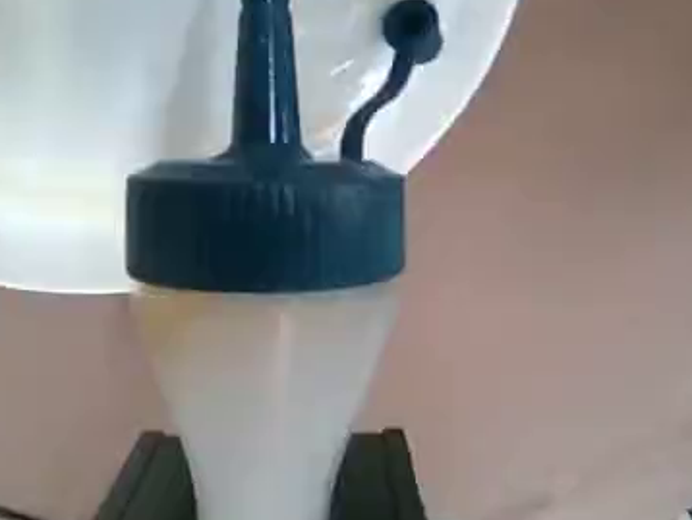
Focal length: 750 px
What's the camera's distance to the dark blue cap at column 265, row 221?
Approximately 107 mm.

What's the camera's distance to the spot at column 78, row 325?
Approximately 268 mm.

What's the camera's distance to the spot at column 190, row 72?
Approximately 197 mm.

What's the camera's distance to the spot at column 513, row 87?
Approximately 250 mm.

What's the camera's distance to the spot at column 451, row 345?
Approximately 376 mm.

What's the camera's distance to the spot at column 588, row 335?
Approximately 425 mm.

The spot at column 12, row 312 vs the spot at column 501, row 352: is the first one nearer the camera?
Yes.

